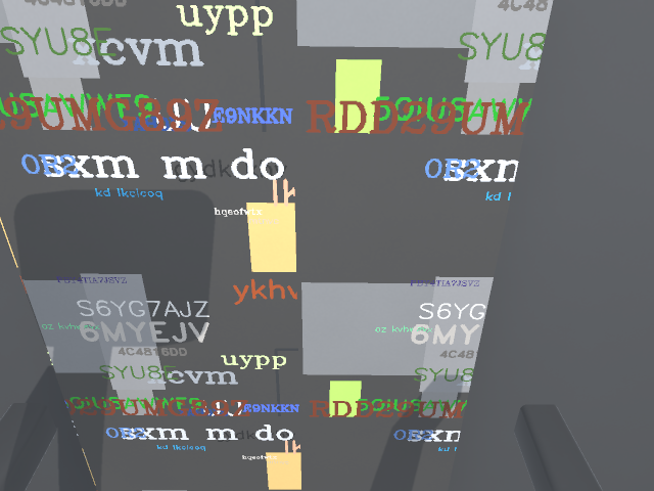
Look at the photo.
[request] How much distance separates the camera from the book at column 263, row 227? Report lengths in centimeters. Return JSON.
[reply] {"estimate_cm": 12.8}
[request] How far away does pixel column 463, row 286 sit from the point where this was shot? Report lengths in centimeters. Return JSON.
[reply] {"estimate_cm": 13.7}
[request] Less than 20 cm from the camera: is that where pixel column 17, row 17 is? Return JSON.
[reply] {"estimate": true}
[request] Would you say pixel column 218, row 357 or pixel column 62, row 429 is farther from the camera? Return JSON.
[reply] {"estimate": "pixel column 62, row 429"}
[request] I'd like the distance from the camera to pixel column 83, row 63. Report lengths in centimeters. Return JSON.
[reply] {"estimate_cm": 10.8}
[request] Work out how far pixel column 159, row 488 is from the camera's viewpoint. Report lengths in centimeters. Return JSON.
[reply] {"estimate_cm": 18.2}
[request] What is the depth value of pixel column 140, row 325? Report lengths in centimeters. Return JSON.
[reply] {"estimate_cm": 14.4}
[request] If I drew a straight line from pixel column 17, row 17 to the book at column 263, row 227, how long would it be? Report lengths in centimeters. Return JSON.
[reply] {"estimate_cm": 6.5}
